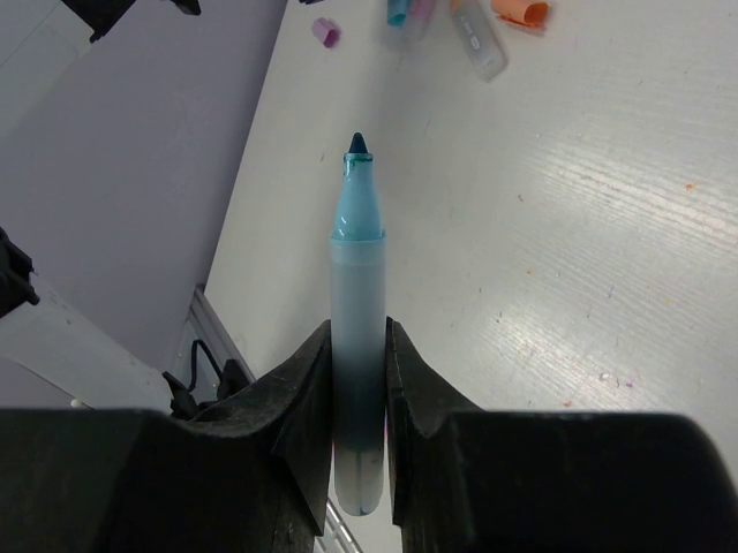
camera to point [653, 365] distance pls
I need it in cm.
Its depth is about 26.1 centimeters.
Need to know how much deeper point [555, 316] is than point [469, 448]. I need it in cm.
Roughly 27.7 centimeters.
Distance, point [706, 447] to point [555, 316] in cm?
They're about 29.4 centimeters apart.
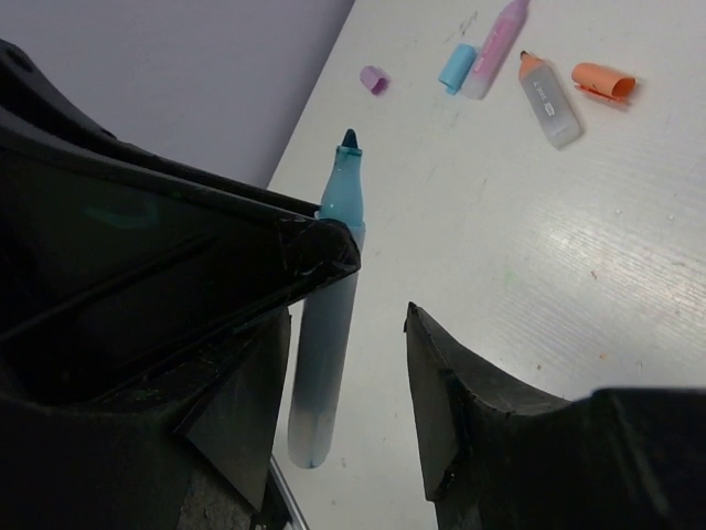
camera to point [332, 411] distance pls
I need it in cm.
Its depth is about 13.1 centimeters.
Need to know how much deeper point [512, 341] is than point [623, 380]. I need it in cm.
Roughly 6.0 centimeters.
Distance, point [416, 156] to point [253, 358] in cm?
They're about 38.6 centimeters apart.
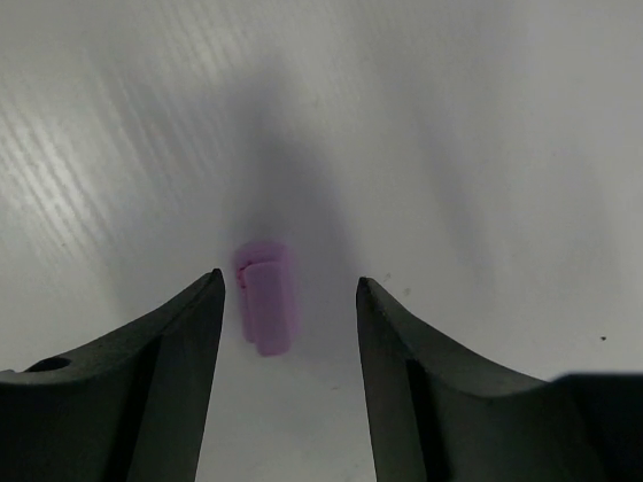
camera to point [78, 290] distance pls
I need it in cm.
Its depth is about 17.8 centimeters.
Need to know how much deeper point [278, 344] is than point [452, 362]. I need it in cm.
Roughly 10.3 centimeters.
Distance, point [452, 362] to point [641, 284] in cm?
They're about 20.9 centimeters apart.
